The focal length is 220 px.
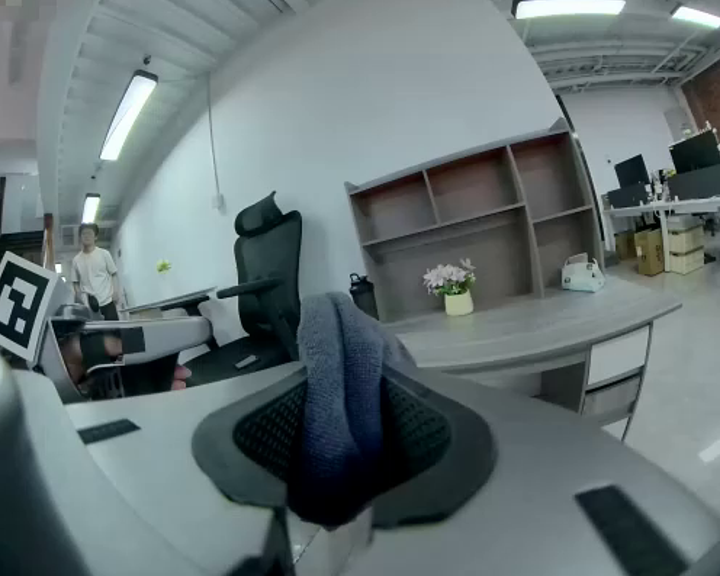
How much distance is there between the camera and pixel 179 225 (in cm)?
155.0

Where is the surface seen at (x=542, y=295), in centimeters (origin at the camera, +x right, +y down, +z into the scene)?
(65.2, 4.4, 67.1)

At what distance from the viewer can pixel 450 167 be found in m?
0.727

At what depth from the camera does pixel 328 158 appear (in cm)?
93.9

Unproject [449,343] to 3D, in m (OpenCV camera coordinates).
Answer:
(0.252, 0.160, 0.603)

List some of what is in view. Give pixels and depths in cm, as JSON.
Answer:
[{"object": "cloth", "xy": [337, 399], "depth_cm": 8.7}]

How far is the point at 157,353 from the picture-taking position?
12.8 cm

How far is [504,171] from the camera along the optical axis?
0.682 metres

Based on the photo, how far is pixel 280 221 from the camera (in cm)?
97.9

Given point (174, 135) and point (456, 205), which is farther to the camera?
point (174, 135)

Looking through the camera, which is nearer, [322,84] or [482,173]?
[482,173]

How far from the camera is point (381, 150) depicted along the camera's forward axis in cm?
84.3

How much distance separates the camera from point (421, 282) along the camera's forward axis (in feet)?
3.025

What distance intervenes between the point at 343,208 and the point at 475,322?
2.393 ft

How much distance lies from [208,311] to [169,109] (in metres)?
2.013

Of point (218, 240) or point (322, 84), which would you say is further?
point (218, 240)

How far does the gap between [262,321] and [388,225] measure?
0.775 m

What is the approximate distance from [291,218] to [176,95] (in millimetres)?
1937
